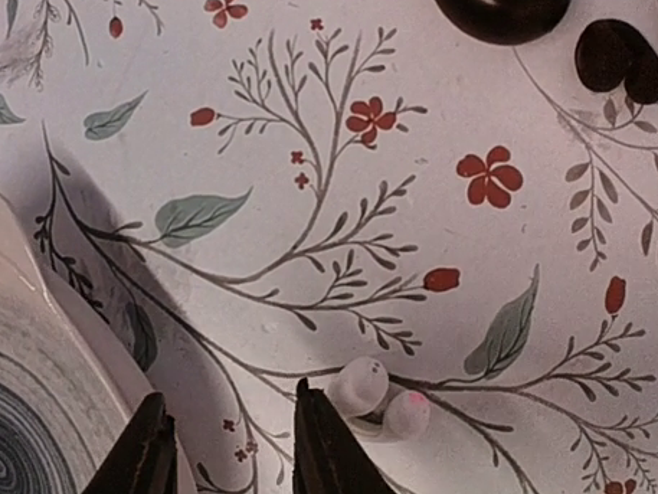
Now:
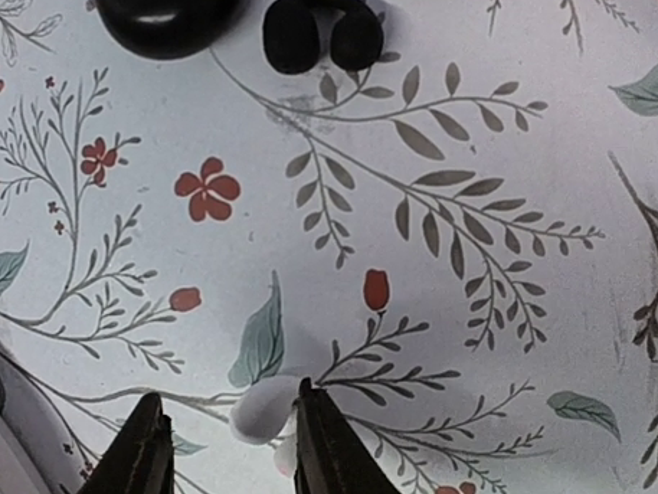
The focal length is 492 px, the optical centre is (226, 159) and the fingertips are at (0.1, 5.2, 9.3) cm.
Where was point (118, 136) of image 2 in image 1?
[401, 100]
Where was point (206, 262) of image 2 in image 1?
[474, 246]
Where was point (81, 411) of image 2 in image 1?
[267, 385]
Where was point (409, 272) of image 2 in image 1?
[641, 284]
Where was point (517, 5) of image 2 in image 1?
out of view
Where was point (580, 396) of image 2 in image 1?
out of view
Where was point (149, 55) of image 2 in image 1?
[467, 31]
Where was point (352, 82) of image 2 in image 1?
[628, 112]
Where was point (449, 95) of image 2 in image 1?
out of view
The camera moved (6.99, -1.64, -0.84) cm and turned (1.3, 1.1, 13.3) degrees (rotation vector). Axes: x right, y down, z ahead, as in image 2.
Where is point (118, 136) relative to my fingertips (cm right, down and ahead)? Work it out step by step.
In image 1: (401, 100)
Lens distortion: small
Without the rotation = (401, 100) rotated by (-1.3, -1.1, -13.3) degrees = (373, 74)
Parallax in x = 373 - 118 = 255 px
Pixels from centre = 373 - 226 = 147 px
Depth = (focal length * move right - pixels from centre * move ahead) / parallax = (492 * 6.99 - 147 * (-0.84)) / 255 = (3439.08 - (-123.48)) / 255 = 3562.56 / 255 = 14.0 cm
Right of the camera = (x - centre x) * depth / focal length = (118 - 226) * 14.0 / 492 = -3.1 cm
Down from the camera = (y - centre y) * depth / focal length = (136 - 159) * 14.0 / 492 = -0.7 cm
Offset = (right, down, depth) - fingertips = (-3.1, -0.7, 14.0) - (0.1, 5.2, 9.3) = (-3.2, -5.9, 4.7) cm
Would the fingertips close on that exact spot? no
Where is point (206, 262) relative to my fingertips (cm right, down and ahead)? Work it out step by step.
In image 1: (474, 246)
Lens distortion: too large to triangulate
Depth: about 12.3 cm
Right of the camera = (x - centre x) * depth / focal length = (206 - 226) * 12.3 / 492 = -0.5 cm
Down from the camera = (y - centre y) * depth / focal length = (262 - 159) * 12.3 / 492 = 2.6 cm
Offset = (right, down, depth) - fingertips = (-0.5, 2.6, 12.3) - (0.1, 5.2, 9.3) = (-0.6, -2.6, 3.0) cm
Would the fingertips close on that exact spot? no
